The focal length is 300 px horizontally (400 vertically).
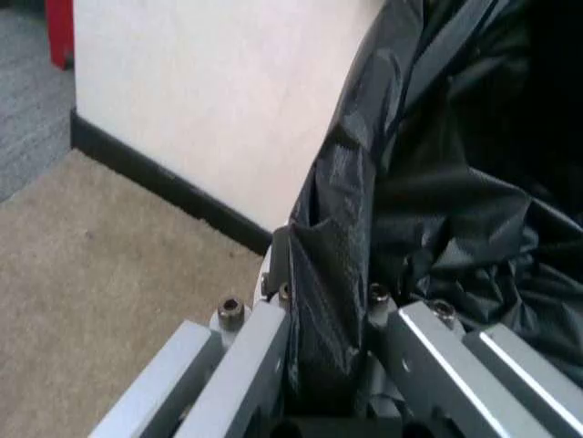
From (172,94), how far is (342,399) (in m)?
0.49

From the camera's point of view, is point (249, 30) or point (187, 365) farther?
point (249, 30)

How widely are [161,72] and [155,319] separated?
29.3 centimetres

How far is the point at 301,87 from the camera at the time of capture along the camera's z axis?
44.6 centimetres

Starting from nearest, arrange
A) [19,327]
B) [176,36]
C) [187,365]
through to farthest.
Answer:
[187,365] → [19,327] → [176,36]

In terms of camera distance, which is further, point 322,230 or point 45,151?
point 45,151

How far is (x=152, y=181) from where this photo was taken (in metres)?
0.56

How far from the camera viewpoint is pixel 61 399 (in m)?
0.34

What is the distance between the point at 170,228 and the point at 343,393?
51.9 centimetres

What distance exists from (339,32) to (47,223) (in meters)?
0.49

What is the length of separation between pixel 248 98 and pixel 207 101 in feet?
0.23

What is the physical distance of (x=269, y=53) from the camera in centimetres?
43.2

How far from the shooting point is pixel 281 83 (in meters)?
0.45

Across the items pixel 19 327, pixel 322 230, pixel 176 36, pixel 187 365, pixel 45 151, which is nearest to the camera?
pixel 187 365

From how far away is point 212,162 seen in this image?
1.749 ft

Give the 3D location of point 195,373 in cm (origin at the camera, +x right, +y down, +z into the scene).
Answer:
(-2.3, 2.8, 7.3)

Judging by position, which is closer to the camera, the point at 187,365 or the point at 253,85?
the point at 187,365

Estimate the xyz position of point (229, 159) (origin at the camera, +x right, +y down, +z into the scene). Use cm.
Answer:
(-10.7, -8.2, 52.5)

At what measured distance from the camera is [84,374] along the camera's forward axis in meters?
0.37

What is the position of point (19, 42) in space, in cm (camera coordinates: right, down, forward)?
(-60.9, -30.1, 66.2)

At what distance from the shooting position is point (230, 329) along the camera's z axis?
0.09 m

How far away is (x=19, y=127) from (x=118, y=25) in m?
0.26

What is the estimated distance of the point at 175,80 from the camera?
1.567 ft
